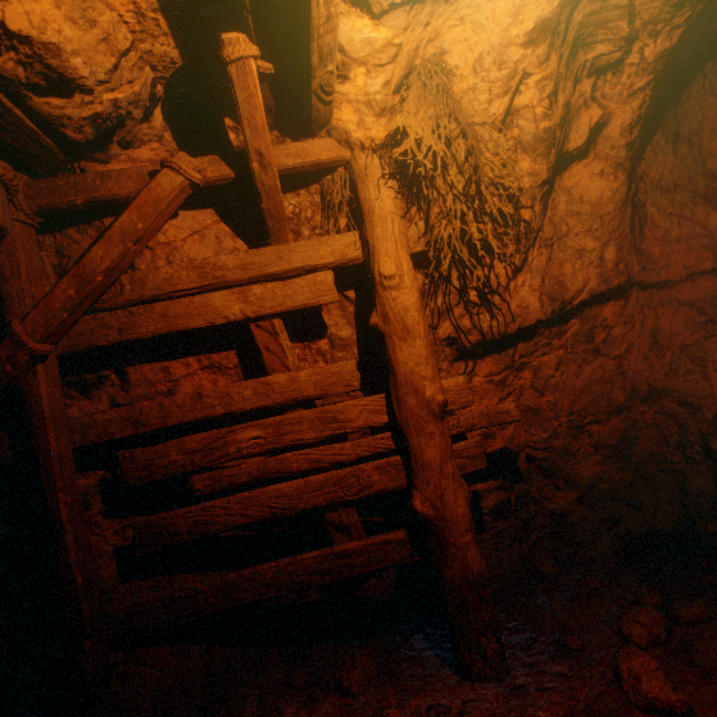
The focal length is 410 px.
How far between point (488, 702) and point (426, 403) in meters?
1.86

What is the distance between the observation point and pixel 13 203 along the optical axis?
2.73 meters

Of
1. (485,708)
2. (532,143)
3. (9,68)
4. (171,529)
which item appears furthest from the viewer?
(532,143)

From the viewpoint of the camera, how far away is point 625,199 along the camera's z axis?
3.69m

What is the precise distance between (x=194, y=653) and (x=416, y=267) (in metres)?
3.44

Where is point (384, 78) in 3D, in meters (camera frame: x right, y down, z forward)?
(0.17, -1.86, 2.65)

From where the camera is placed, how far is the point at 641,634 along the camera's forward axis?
9.81 ft

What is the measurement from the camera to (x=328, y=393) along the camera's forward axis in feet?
10.2

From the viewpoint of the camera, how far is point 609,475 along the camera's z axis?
13.3 ft

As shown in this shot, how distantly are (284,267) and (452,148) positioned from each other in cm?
148

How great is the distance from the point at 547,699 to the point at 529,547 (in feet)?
4.94

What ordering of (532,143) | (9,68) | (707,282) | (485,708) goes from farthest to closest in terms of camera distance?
(707,282) > (532,143) > (485,708) > (9,68)

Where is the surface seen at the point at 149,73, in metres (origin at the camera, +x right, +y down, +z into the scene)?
(-1.40, -1.91, 2.63)

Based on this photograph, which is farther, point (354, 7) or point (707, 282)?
point (707, 282)

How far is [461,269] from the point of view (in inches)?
143

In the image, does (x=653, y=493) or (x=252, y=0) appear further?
(x=653, y=493)

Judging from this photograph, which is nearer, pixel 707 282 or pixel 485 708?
pixel 485 708

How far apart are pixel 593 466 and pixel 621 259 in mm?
1972

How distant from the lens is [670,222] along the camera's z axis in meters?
4.02

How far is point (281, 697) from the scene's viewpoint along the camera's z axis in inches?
123

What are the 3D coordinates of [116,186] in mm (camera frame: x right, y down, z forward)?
(-1727, -1228, 2836)

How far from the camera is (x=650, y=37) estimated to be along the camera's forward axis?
2875 millimetres

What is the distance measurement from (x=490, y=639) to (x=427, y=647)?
80 cm
